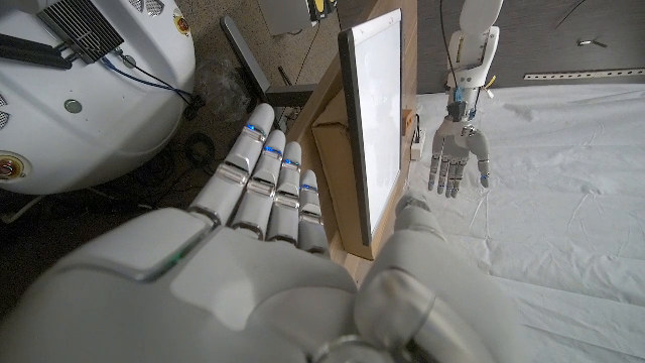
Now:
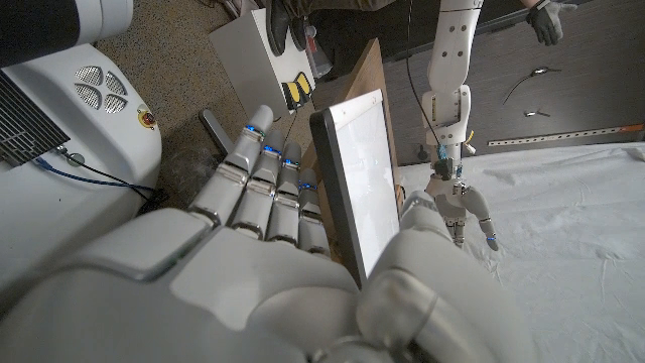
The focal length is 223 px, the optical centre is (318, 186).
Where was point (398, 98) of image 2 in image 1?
[434, 13]
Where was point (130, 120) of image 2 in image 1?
[168, 25]
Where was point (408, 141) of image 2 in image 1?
[436, 68]
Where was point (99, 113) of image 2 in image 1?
[143, 16]
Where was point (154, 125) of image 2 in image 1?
[188, 32]
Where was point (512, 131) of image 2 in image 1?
[556, 63]
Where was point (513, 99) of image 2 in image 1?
[569, 22]
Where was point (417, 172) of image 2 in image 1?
[436, 102]
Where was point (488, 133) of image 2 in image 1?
[528, 64]
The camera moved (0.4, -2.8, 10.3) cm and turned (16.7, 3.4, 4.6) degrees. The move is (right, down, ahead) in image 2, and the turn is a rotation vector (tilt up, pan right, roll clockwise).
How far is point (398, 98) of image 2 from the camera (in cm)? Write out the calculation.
In image 1: (434, 13)
Lens distortion: small, but non-square pixels can throw off triangulation
Estimated depth: about 191.4 cm
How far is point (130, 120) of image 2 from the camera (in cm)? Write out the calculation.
In image 1: (168, 25)
Lens distortion: small, but non-square pixels can throw off triangulation
Estimated depth: about 54.5 cm
